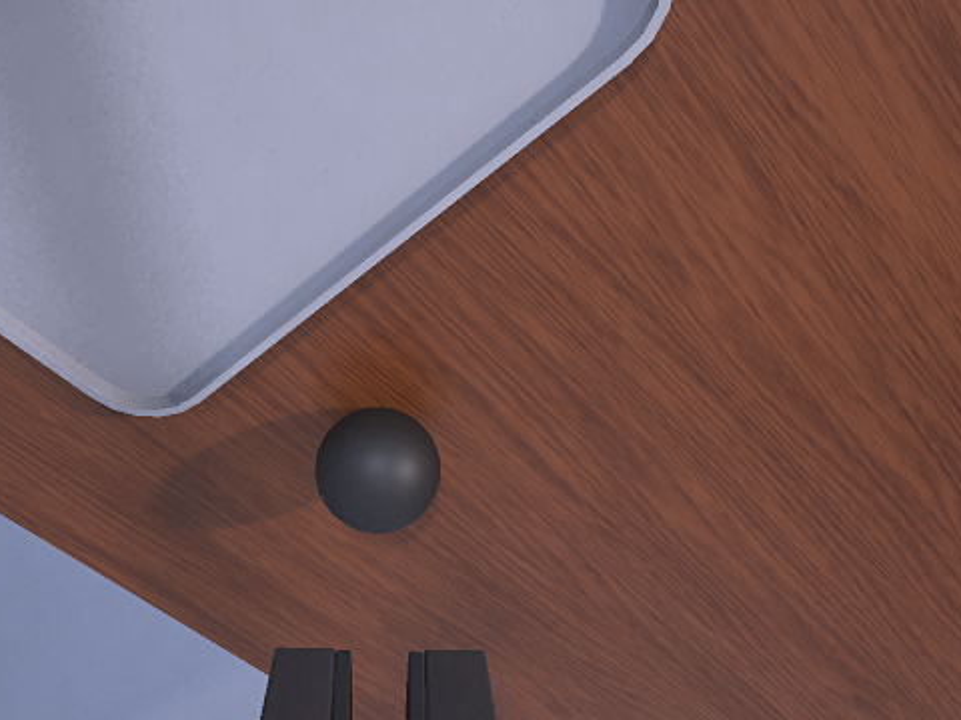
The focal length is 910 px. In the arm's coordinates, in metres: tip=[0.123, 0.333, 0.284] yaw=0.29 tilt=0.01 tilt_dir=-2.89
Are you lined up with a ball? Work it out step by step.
Ball: pixel (377, 471)
Going straight down, the gripper lands at: (400, 81)
Gap right in the image ≈ -0.004 m
Gap up in the image ≈ -0.132 m
Image right, in the arm's axes = (cos(yaw), sin(yaw)) = (cos(0.29), sin(0.29)) = (0.958, 0.286)
Image up, in the arm's axes = (-sin(yaw), cos(yaw)) = (-0.286, 0.958)
Move = gap right × image right + gap up × image up = -0.004 × (0.958, 0.286) + (-0.132) × (-0.286, 0.958) = (0.034, -0.128) m
Goal = tip + move = (0.123, 0.333) + (0.034, -0.128) = (0.157, 0.205) m
Distance to move = √(0.034² + (-0.128)²) = 0.132 m
Lined up (within 0.02 m)? 0.132 ≥ 0.02, so no
